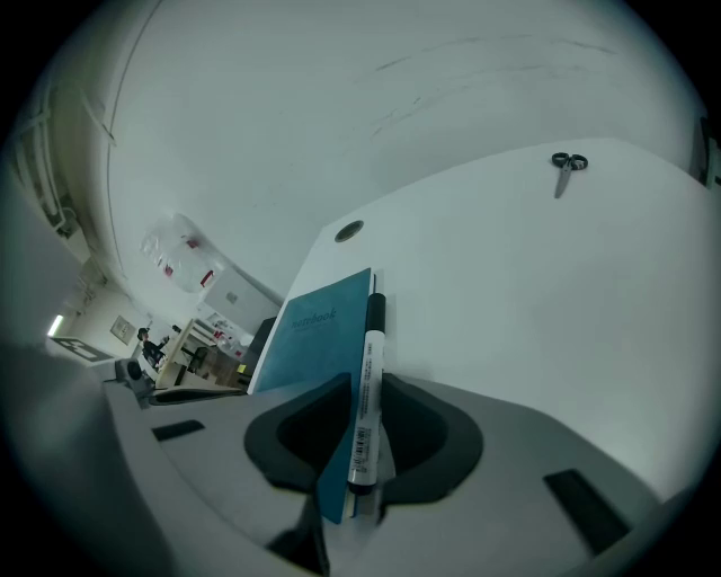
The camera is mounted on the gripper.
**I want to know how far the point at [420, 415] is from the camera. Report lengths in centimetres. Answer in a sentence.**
The estimated depth of the point at [420, 415] from the camera is 7 centimetres.

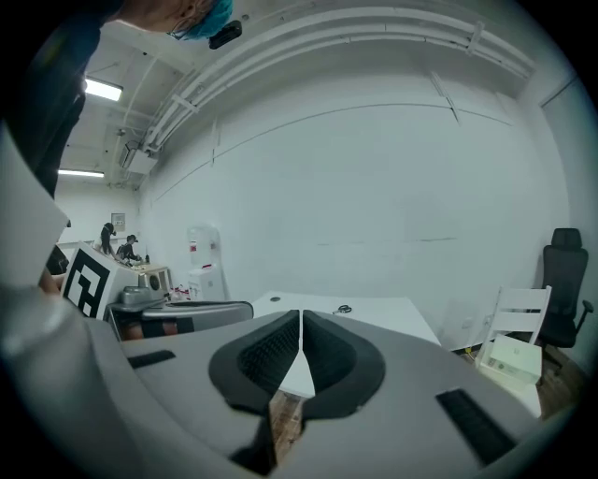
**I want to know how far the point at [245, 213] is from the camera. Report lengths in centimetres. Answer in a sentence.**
The estimated depth of the point at [245, 213] from the camera is 128 centimetres.

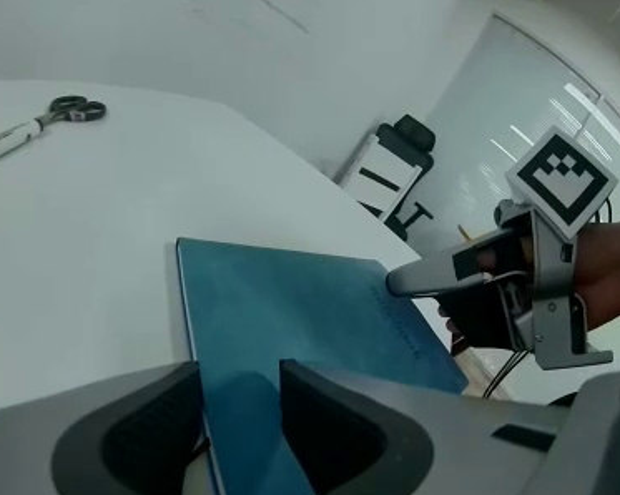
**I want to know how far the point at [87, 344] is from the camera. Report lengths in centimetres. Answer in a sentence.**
The estimated depth of the point at [87, 344] from the camera is 8 centimetres.

